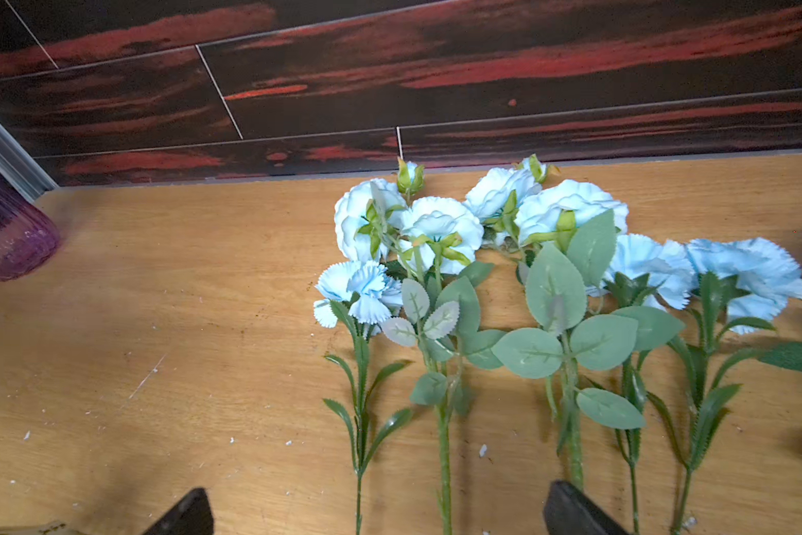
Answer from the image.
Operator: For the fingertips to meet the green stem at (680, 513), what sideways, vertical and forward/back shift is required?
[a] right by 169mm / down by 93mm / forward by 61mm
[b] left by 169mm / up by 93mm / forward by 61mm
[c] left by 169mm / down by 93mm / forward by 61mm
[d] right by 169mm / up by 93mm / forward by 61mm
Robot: [a]
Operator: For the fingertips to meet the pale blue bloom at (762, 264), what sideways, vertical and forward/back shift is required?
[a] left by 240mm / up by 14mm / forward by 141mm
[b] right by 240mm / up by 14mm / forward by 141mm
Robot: [b]
